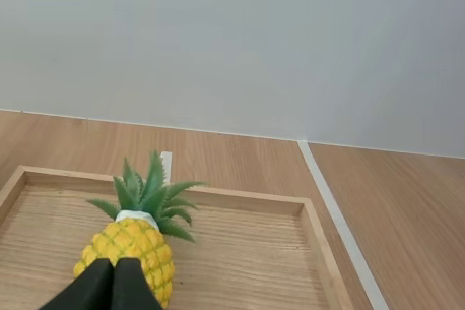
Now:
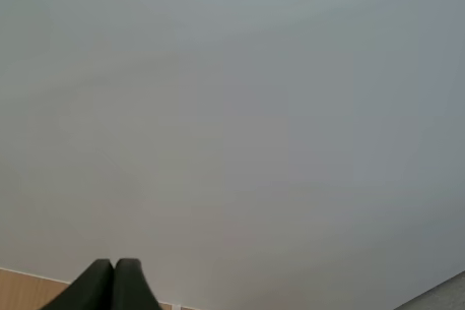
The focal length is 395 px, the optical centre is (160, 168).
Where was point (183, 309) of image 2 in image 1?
[311, 144]
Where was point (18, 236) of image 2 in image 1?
[135, 61]
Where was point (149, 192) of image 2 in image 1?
out of view
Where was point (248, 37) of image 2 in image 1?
out of view
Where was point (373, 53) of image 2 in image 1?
out of view
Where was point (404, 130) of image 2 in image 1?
out of view
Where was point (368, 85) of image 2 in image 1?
out of view
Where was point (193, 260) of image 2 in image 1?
[315, 52]
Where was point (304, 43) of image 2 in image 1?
out of view
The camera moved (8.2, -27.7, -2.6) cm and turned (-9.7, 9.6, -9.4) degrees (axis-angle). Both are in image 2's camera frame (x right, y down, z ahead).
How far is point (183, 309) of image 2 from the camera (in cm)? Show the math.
Match in image 1: (311, 144)
Lens distortion: small
Without the rotation = (311, 144) rotated by (9.7, -9.6, 9.4) degrees = (249, 98)
Shift in y = 98 - 309 = -211 px
Pixels from centre = 98 - 168 = -70 px
Depth = (focal length · move down - pixels from centre · move ahead) / shift = (395 · (-27.7) - (-70) · (-2.6)) / (-211) = (-10941.5 - 182) / (-211) = -11123.5 / (-211) = 52.7 cm
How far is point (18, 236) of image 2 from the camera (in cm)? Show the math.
Match in image 1: (135, 61)
Lens distortion: small
Without the rotation = (135, 61) rotated by (9.7, -9.6, 9.4) degrees = (89, -27)
Shift in y = -27 - 236 = -263 px
Pixels from centre = -27 - 168 = -195 px
Depth = (focal length · move down - pixels from centre · move ahead) / shift = (395 · (-27.7) - (-195) · (-2.6)) / (-263) = (-10941.5 - 507) / (-263) = -11448.5 / (-263) = 43.5 cm
